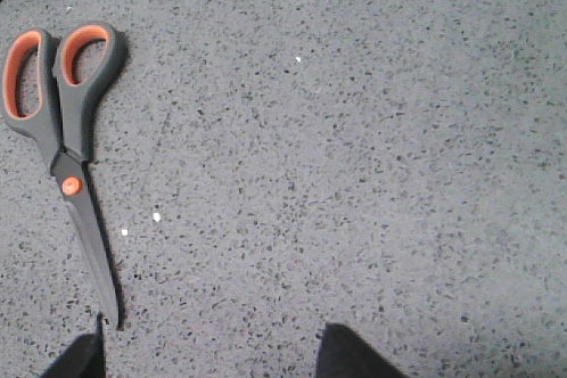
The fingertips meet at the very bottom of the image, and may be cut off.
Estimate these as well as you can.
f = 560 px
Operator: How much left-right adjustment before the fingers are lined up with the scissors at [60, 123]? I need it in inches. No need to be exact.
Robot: My estimate is 3 in left.
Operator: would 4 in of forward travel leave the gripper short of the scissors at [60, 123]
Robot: Yes.
